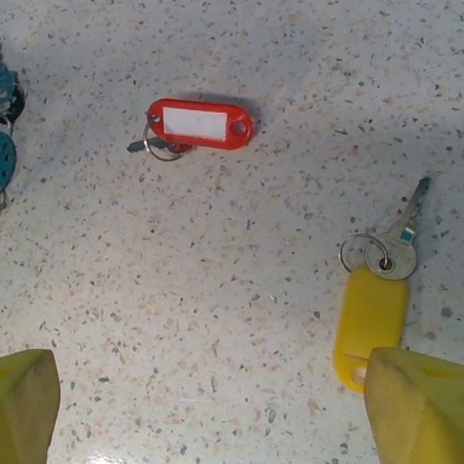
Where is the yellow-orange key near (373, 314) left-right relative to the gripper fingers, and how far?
Right 6.2 cm.
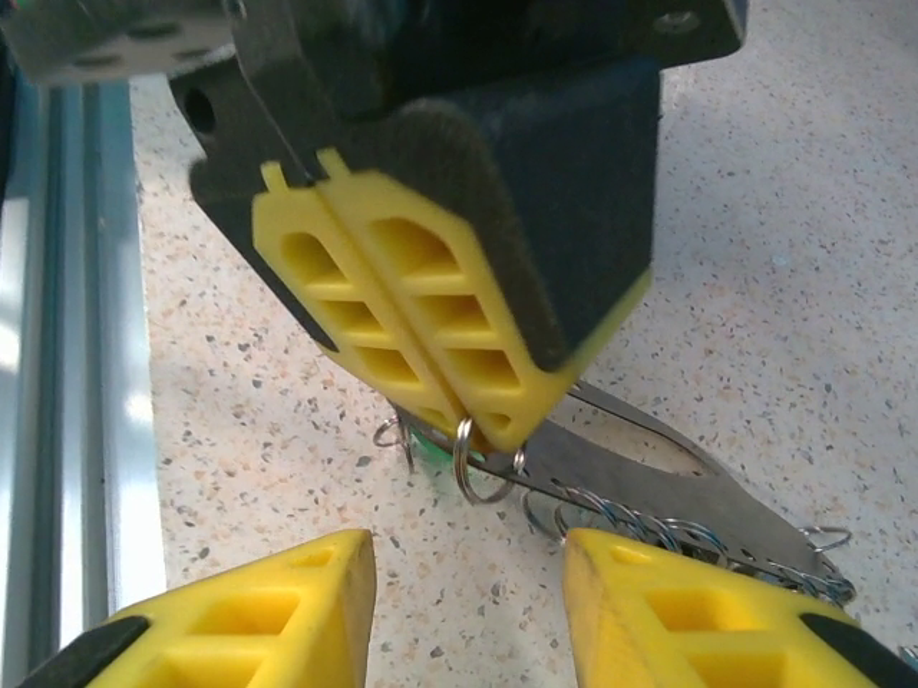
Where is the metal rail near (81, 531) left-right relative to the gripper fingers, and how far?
Left 11.5 cm.
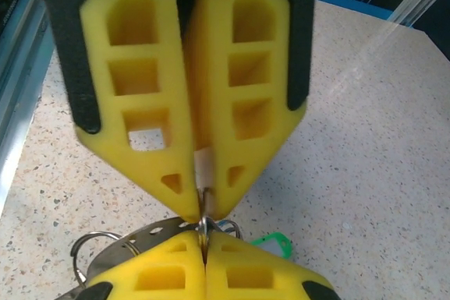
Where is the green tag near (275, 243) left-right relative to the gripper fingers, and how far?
Right 5.7 cm.
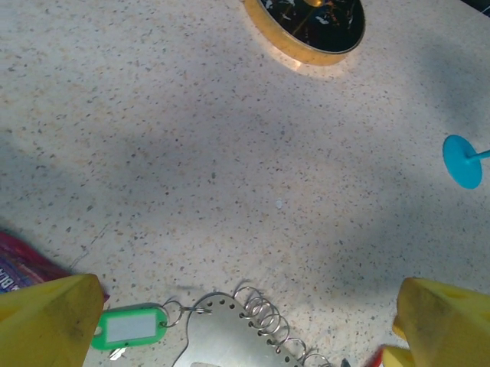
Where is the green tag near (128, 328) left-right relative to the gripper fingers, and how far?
Left 7.9 cm.
